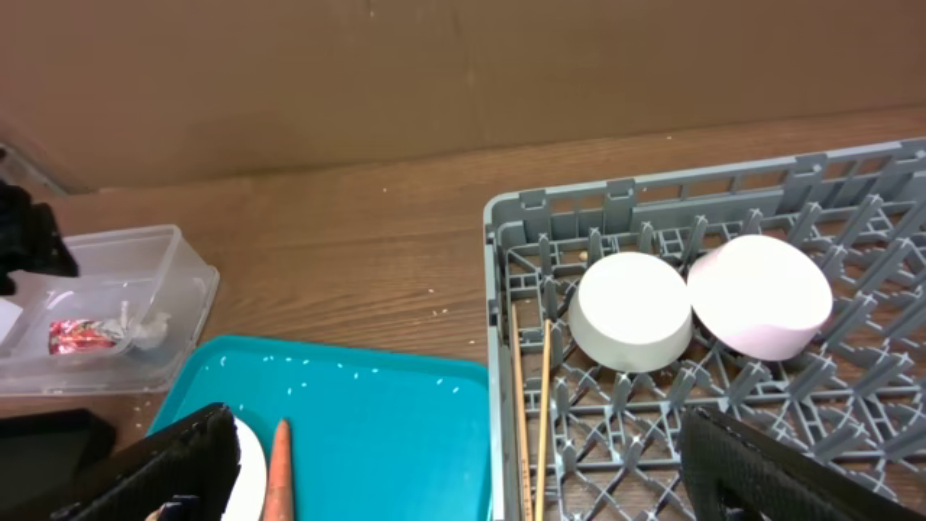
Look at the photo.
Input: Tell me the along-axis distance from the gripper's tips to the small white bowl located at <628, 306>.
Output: About 30.0cm.
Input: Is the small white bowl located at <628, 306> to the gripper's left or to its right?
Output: Right.
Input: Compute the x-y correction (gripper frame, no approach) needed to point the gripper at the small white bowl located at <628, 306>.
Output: 15.2cm to the right; 14.5cm down.
